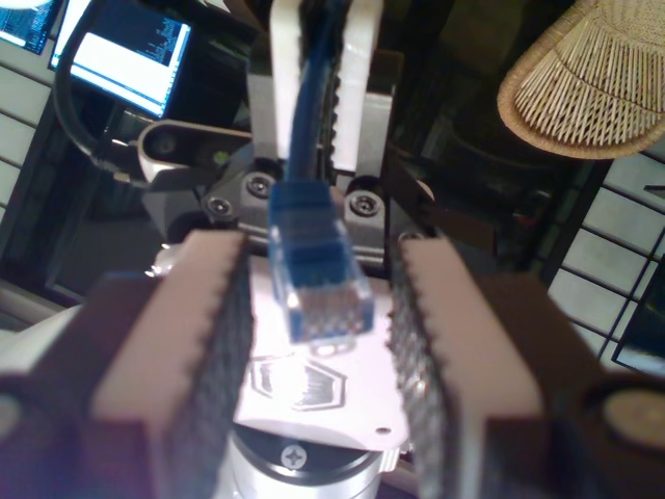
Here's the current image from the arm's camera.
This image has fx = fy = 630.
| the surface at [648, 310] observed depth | 2.32 m. |
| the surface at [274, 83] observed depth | 0.16 m. |
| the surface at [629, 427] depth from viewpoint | 0.07 m. |
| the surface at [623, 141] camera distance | 2.02 m. |
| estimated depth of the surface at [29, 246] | 2.69 m. |
